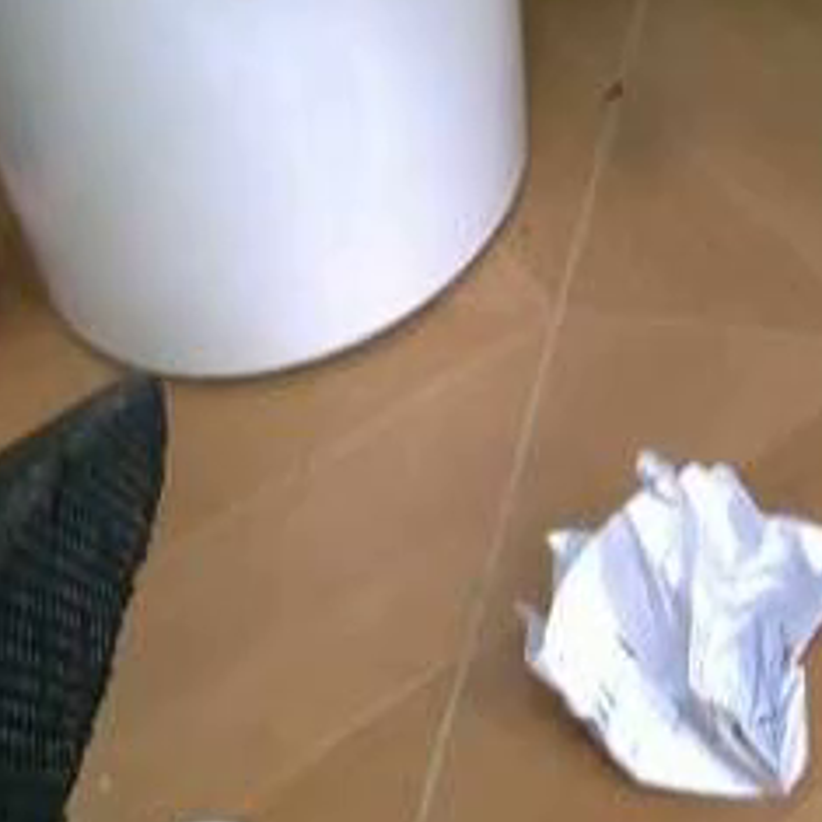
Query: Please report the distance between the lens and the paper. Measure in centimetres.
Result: 49.3 centimeters.
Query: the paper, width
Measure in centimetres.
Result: 11.5 centimeters.
